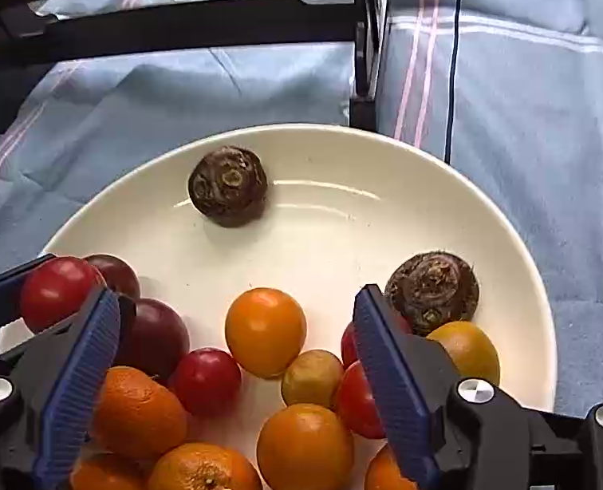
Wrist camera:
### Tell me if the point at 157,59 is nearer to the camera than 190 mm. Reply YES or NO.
NO.

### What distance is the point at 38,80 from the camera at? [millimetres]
427

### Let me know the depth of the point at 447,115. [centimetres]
30.7

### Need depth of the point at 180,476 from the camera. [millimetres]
160

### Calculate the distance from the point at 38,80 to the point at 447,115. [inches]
15.4

